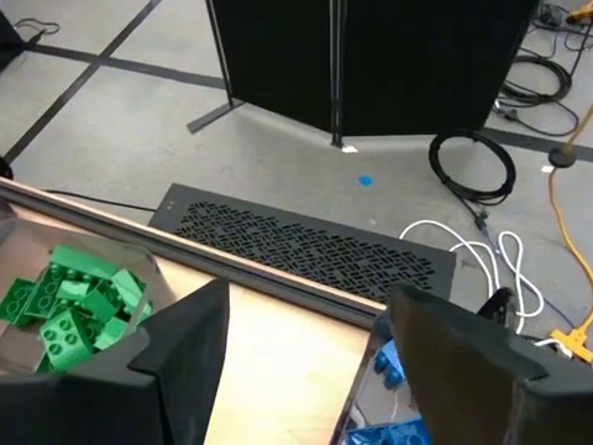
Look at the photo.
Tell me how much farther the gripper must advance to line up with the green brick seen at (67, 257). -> About 0.286 m
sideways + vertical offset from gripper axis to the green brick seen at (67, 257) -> Left by 0.234 m, then down by 0.126 m
